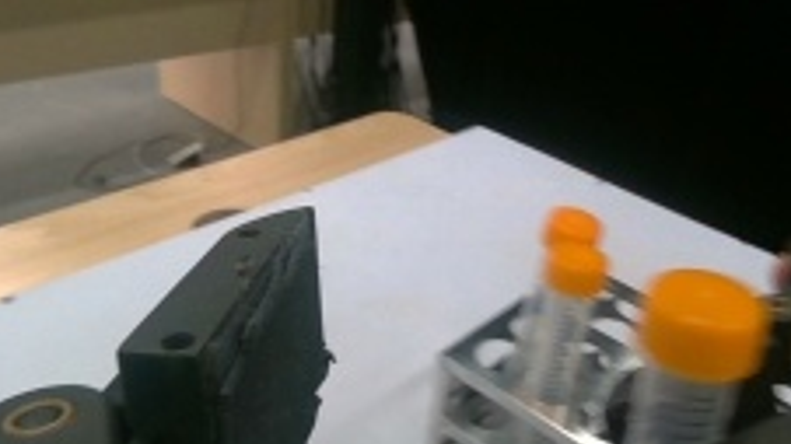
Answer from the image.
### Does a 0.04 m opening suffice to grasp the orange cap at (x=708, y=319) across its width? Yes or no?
yes

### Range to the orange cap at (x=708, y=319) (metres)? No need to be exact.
0.13

